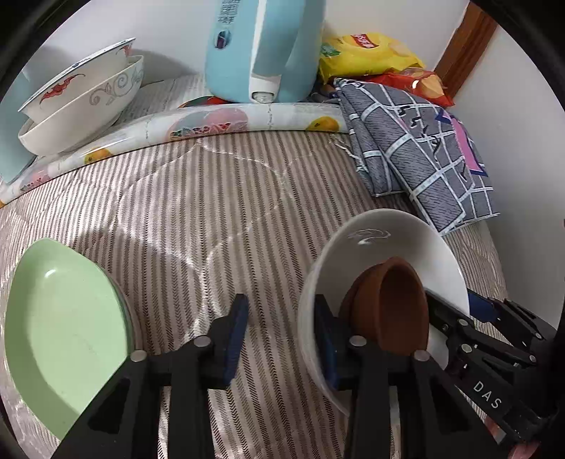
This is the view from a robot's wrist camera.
(1) Tell me the distance from the viewpoint to the surface at <344, 71>. (in centimeters) Leave out the unit.
Solution: 21.7
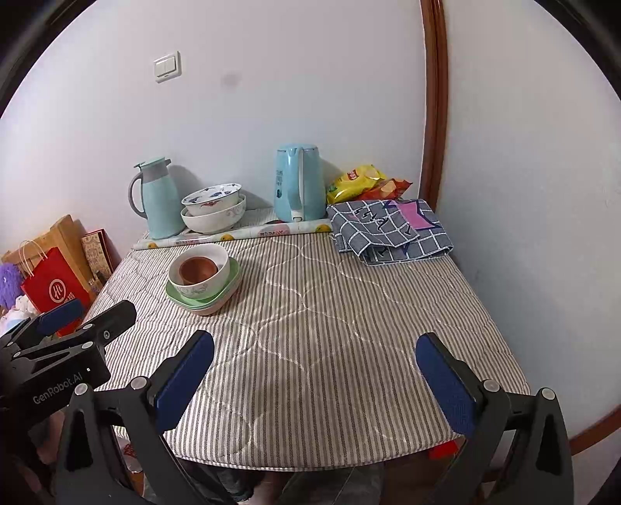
(2) Tell me the distance from the viewpoint to the surface at <363, 83>. (in centimeters) Leave out the unit.
Solution: 54.2
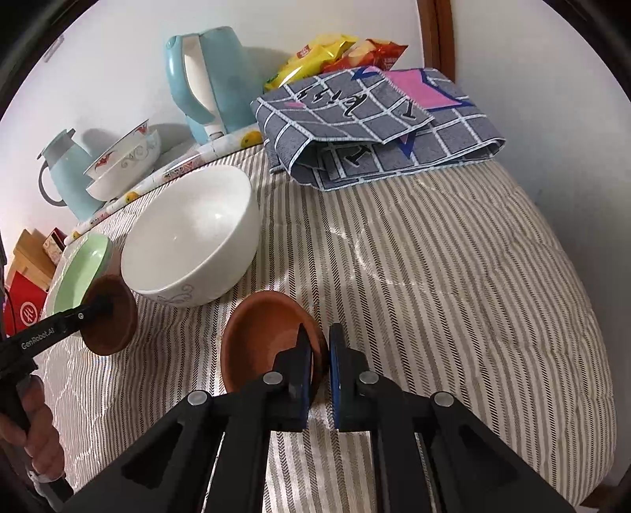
(3) Tell me the distance from the viewpoint to the surface at <491, 190>. (in centimeters) Leave out the unit.
Solution: 18.8
